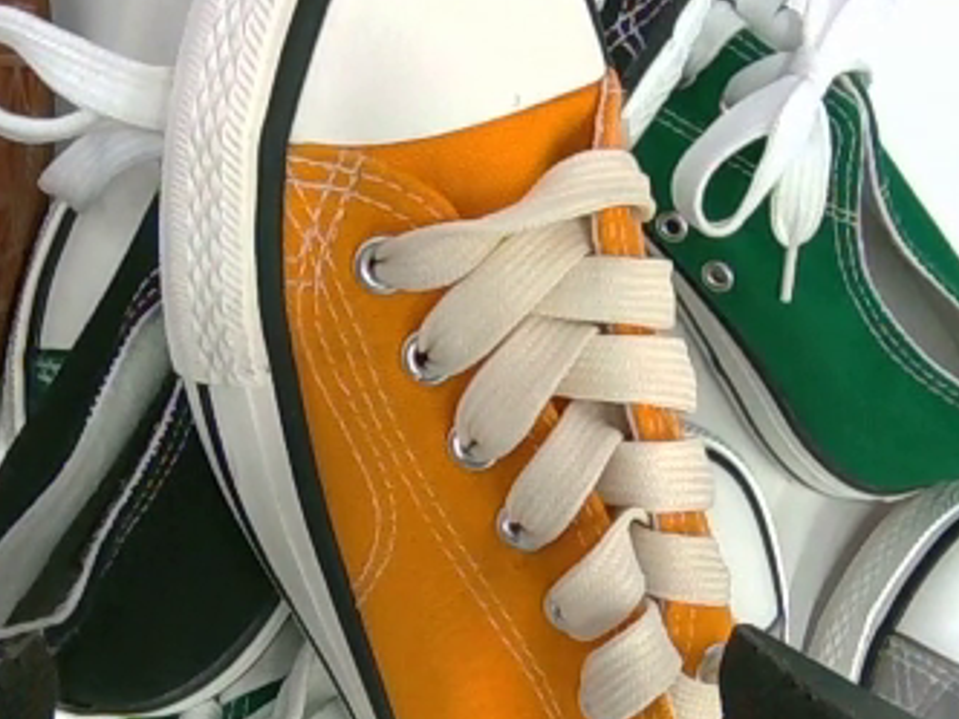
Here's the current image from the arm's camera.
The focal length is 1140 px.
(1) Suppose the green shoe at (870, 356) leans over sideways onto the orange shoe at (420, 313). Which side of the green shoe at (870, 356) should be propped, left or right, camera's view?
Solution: left
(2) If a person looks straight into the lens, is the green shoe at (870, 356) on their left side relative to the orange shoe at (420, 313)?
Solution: yes
